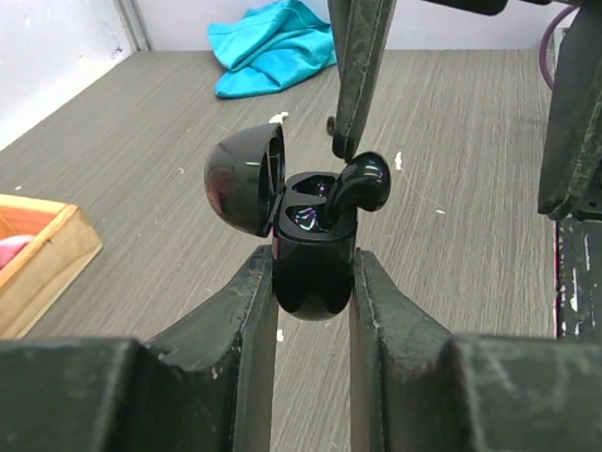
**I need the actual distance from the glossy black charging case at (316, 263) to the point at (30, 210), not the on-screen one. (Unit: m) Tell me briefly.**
About 0.44m.

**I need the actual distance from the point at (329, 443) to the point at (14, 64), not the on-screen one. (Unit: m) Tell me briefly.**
About 0.70m.

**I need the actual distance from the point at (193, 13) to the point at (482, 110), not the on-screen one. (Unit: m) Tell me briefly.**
About 0.56m.

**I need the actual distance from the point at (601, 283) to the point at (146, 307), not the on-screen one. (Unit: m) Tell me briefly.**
About 0.36m.

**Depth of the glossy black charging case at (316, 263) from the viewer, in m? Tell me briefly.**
Approximately 0.11m.

